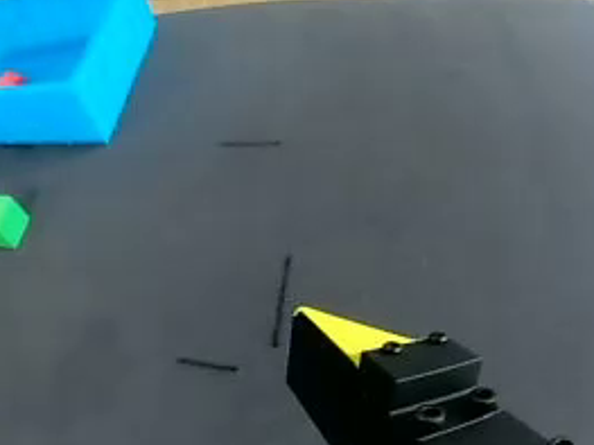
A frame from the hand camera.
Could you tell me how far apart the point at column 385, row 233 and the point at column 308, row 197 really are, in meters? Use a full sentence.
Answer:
The real-world distance between the point at column 385, row 233 and the point at column 308, row 197 is approximately 0.058 m.
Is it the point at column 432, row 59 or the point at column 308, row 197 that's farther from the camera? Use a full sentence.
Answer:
From the camera's viewpoint, the farther of the point at column 432, row 59 and the point at column 308, row 197 is the point at column 432, row 59.
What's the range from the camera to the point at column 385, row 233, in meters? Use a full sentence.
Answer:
Seen from the camera, the point at column 385, row 233 lies at a depth of 0.300 m.
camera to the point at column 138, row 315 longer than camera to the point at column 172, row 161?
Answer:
no
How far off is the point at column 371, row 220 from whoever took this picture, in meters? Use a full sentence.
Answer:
The estimated depth of the point at column 371, row 220 from the camera is 0.306 m.
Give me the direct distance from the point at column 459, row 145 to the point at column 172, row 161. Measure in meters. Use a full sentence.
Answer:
The real-world distance between the point at column 459, row 145 and the point at column 172, row 161 is approximately 0.214 m.
